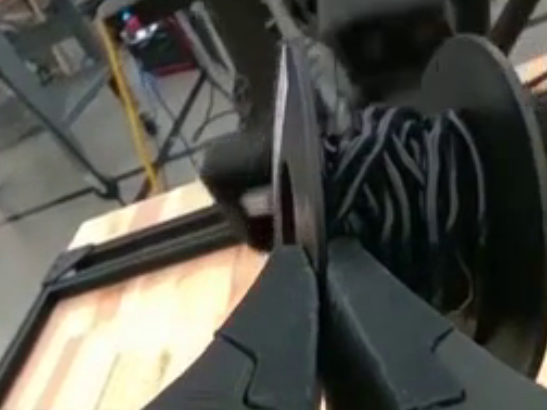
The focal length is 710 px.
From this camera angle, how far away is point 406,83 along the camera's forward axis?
10.95 inches

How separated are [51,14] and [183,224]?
9.508 feet

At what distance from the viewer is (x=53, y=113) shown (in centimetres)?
306.7

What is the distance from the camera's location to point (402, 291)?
0.086 metres

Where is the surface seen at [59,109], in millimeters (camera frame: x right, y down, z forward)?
(-990, -443, 3204)

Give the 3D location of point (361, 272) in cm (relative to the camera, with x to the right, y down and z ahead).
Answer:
(1.1, 0.9, 9.3)

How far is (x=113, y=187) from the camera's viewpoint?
10.271 ft

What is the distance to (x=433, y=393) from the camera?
0.064 meters

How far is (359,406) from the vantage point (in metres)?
0.083

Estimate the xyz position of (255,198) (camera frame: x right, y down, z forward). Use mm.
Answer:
(-8, -3, 297)

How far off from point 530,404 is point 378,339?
18mm

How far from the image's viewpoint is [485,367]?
0.224 ft

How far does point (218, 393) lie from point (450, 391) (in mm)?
20

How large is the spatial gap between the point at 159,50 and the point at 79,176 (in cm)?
85.8

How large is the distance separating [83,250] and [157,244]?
128mm

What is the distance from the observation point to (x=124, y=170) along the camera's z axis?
3.235 m

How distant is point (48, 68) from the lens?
11.502 feet
